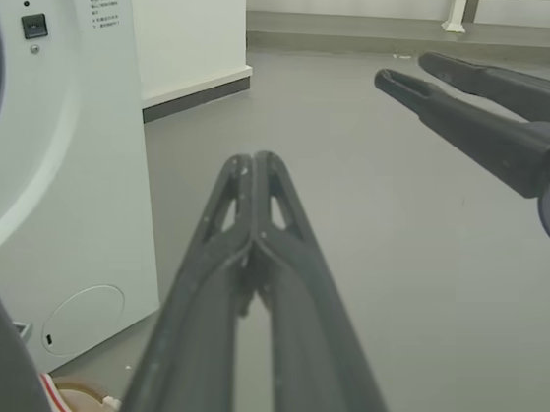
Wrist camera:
Please determine whether pixel column 371, row 170 is closer to the camera than the machine at column 81, row 93. Write 1 for yes and 0 for no.
=> 0
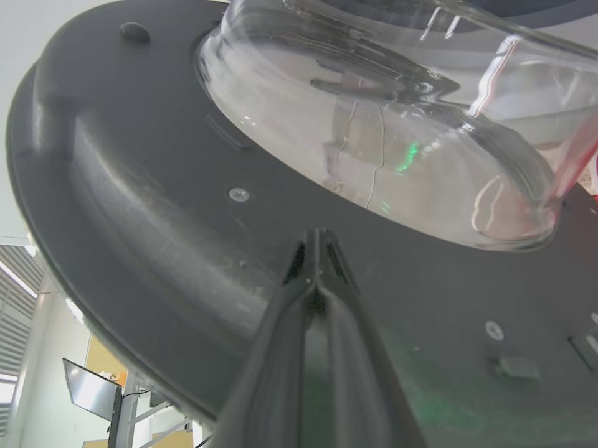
Please determine whether pixel column 23, row 42 is closer to the camera than pixel column 4, row 315. Write 1 for yes and 0 for no.
=> 1
